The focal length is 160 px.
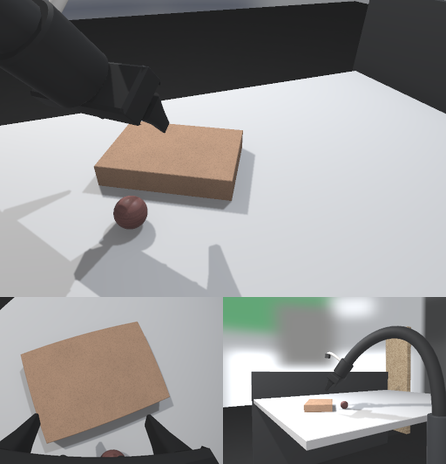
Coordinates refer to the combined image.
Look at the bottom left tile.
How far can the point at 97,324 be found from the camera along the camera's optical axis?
0.301 m

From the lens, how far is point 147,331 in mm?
322

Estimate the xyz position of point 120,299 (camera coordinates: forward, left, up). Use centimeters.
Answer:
(32.7, -2.3, 17.6)

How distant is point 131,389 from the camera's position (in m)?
0.247

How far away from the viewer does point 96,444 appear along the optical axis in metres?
0.254

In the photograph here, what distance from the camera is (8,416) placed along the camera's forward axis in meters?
0.232

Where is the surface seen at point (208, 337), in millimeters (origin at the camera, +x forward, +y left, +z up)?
(362, -252, 111)

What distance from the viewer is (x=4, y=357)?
251 millimetres

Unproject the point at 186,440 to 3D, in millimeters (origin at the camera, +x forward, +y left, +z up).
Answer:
(290, -154, -117)

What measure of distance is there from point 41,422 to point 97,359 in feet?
0.409

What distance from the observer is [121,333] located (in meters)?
0.264

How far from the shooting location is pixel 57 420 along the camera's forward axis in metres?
0.214

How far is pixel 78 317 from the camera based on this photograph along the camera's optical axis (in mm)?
296
